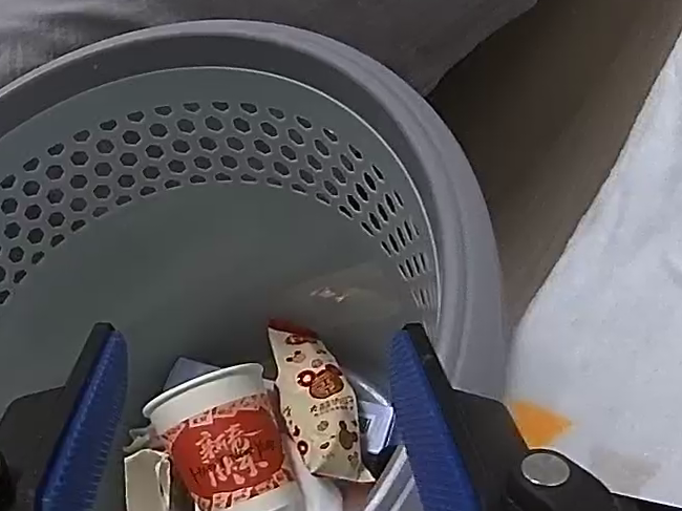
Relative to the red-and-white paper cup, is the camera's pointing error a leftward one? -> no
Which side of the red-and-white paper cup do I nudge, right or left, so it ends up closer to the middle of the image? -> left
